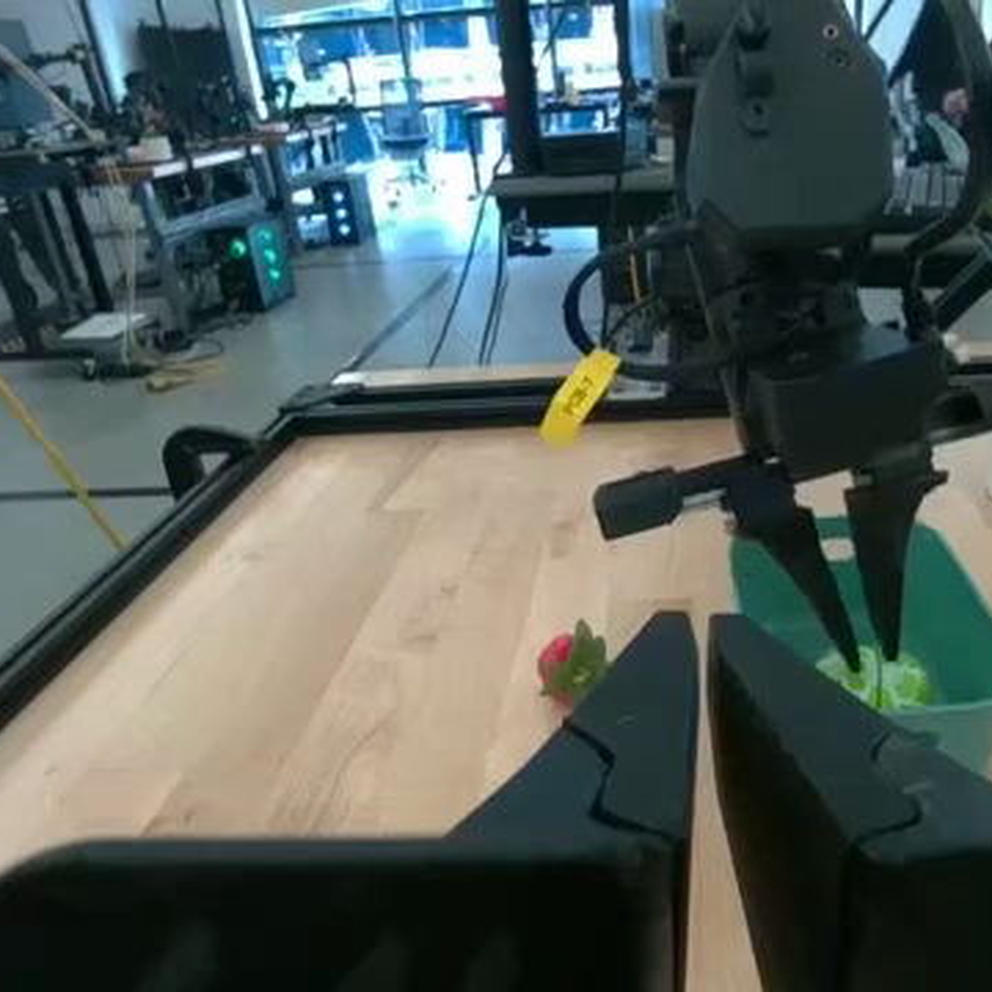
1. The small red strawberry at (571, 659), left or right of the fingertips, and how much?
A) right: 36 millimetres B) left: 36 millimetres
B)
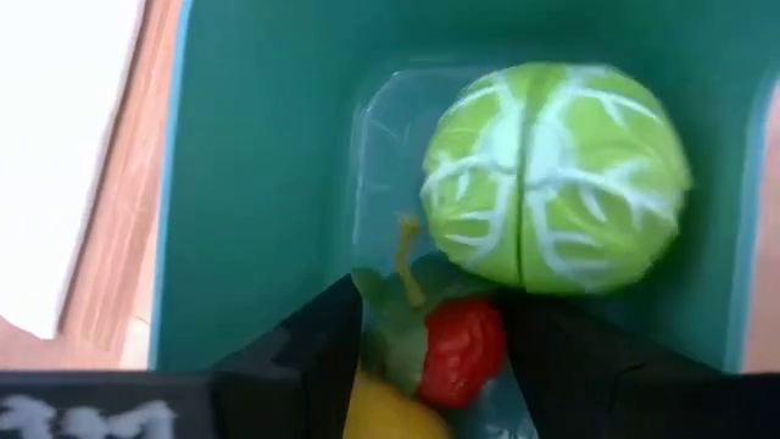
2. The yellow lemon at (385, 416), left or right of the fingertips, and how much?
left: 12 millimetres
